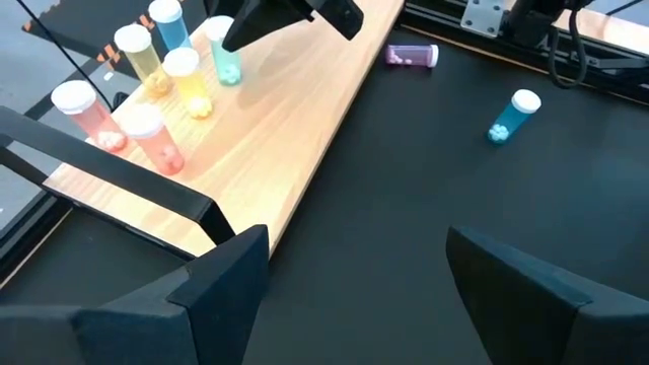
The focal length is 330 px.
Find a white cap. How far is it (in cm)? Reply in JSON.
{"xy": [73, 96], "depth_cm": 23.6}
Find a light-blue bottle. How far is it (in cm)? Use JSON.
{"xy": [523, 105], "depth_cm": 32.8}
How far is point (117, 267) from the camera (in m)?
0.283
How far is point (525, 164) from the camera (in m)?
0.366
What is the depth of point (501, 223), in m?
0.329
